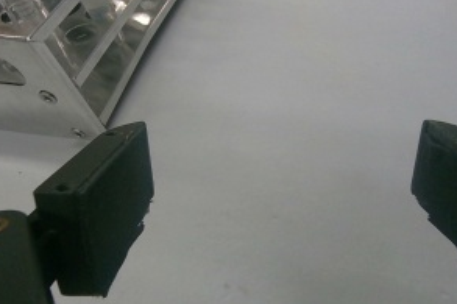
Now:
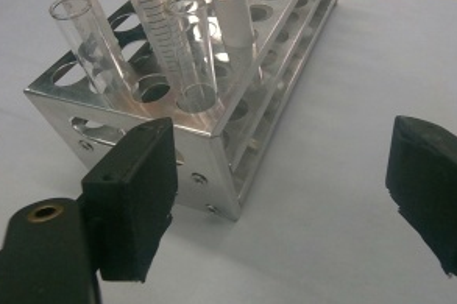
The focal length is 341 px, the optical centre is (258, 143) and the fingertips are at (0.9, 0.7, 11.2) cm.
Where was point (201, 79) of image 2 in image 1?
out of view
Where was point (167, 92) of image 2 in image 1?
out of view
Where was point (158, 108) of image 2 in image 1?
out of view
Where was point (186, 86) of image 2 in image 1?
[11, 3]
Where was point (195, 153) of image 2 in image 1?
[28, 64]
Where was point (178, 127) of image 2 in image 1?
out of view
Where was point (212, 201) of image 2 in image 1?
[73, 123]
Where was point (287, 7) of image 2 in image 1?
out of view
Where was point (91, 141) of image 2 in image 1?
out of view
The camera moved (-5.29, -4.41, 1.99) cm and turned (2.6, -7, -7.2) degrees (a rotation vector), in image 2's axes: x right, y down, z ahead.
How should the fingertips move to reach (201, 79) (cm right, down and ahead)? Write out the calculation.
Same point in image 1: out of view, so can't triangulate
Depth by eye ≈ 15.3 cm
Right of the camera = (x - centre x) * depth / focal length = (201 - 258) * 15.3 / 341 = -2.6 cm
Down from the camera = (y - centre y) * depth / focal length = (79 - 143) * 15.3 / 341 = -2.9 cm
Offset = (right, down, depth) - fingertips = (-2.6, -2.9, 15.3) - (0.9, 0.7, 11.2) = (-3.5, -3.6, 4.1) cm
If I closed now, would that point be between the fingertips? no
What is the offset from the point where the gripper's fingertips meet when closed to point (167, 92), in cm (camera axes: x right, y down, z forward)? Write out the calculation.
Same point in image 1: out of view, so can't triangulate
Depth by eye ≈ 15.0 cm
Right of the camera = (x - centre x) * depth / focal length = (167 - 258) * 15.0 / 341 = -4.0 cm
Down from the camera = (y - centre y) * depth / focal length = (92 - 143) * 15.0 / 341 = -2.2 cm
Offset = (right, down, depth) - fingertips = (-4.0, -2.2, 15.0) - (0.9, 0.7, 11.2) = (-4.9, -2.9, 3.8) cm
If I closed now, would that point be between the fingertips? no
